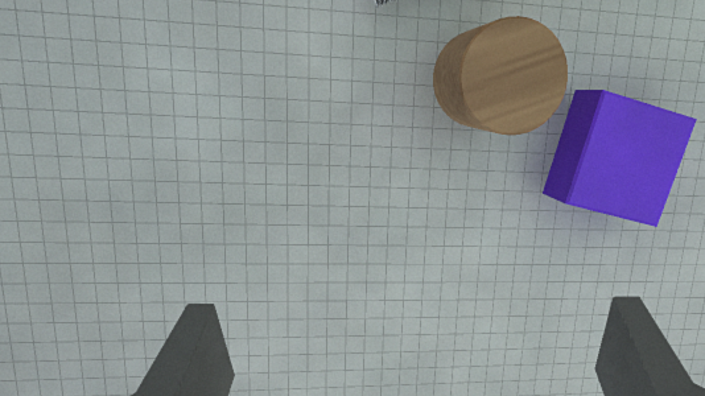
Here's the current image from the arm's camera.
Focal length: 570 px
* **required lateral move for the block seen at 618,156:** right
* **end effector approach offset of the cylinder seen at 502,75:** 4 inches
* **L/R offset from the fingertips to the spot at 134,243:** left: 5 inches
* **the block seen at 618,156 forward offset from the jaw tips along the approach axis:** 5 inches
